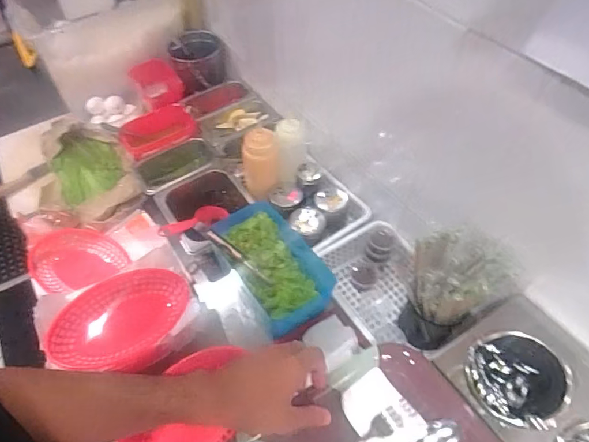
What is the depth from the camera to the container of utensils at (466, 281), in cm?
62.4
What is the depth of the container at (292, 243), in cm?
73.9
